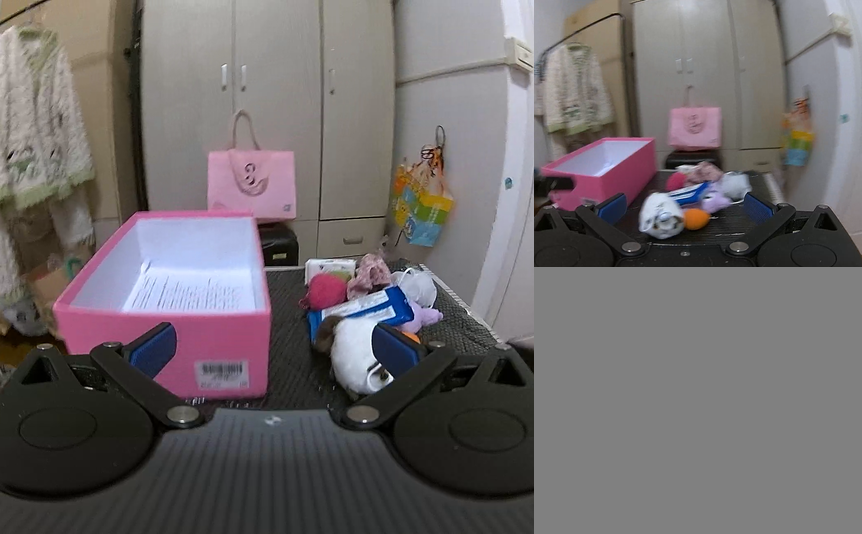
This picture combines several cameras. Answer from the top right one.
Question: How far away from the viewer does the orange plush at [696, 218] sit?
Answer: Along the camera's viewing axis, the orange plush at [696, 218] is 30 cm out.

Question: Between the white plush toy at [660, 218] and point [738, 57], what's the distance?
Answer: From the white plush toy at [660, 218] to point [738, 57] it is 117 cm.

Question: Would you say the white plush toy at [660, 218] or point [623, 201] is farther from the camera?
Answer: Between the white plush toy at [660, 218] and point [623, 201], the more distant from the lens is the white plush toy at [660, 218].

Question: I need to know if point [645, 144] is closer than 100 cm to the camera. (yes/no)
Answer: yes

Question: Point [738, 57] closer than 50 cm to the lens? (yes/no)
Answer: no

Question: What distance is point [684, 72] from the camera at?
Answer: The image puts point [684, 72] at a depth of 120 cm.

